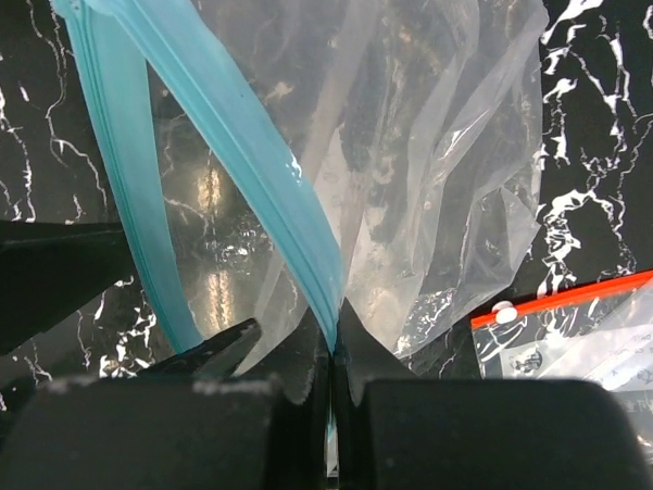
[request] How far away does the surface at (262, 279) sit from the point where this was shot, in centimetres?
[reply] Roughly 31.5 cm from the viewpoint.
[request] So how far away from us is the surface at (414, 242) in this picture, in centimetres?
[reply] 31.0 cm from the camera.
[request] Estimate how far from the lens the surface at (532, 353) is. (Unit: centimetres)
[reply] 32.6 cm from the camera.
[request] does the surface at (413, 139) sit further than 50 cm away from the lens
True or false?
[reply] false
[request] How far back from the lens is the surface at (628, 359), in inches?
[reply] The camera is 12.6 in from the surface at (628, 359).
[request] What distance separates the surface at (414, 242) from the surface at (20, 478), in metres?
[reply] Estimated: 0.293 m.
